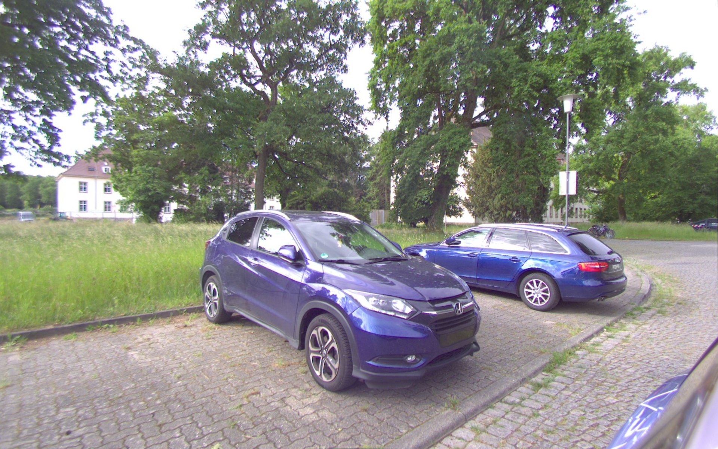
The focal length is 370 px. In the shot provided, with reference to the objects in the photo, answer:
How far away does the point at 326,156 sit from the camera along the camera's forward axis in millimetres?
26087

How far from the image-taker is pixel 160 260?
690 centimetres

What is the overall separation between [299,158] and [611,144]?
40631mm

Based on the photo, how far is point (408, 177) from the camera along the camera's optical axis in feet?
75.8

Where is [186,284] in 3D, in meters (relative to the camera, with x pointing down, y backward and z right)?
(1.08, -6.43, -2.91)

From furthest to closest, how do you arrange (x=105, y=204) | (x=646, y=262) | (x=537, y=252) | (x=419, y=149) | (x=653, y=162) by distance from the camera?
(x=105, y=204) > (x=653, y=162) > (x=419, y=149) > (x=646, y=262) > (x=537, y=252)

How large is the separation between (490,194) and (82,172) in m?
80.2

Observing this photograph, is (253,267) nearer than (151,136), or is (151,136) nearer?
(253,267)

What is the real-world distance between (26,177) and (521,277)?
92.3ft

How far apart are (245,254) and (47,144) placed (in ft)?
81.8

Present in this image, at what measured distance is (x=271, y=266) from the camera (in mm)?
4120

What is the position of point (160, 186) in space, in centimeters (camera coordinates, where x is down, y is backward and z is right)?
(-355, -4111, -2147)

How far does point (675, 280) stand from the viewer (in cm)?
950

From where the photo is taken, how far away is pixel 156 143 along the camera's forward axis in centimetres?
4377

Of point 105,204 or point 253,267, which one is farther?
point 105,204

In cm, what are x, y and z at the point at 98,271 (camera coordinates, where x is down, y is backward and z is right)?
(79, -595, -410)

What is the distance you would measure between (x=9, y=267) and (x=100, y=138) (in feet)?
152

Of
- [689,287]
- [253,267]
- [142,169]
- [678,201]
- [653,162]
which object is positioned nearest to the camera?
[253,267]

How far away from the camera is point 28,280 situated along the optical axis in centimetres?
532

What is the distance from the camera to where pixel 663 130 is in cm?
4859

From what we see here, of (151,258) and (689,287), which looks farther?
(689,287)

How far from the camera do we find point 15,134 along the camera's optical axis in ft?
70.7

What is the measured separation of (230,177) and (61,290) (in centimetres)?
4217
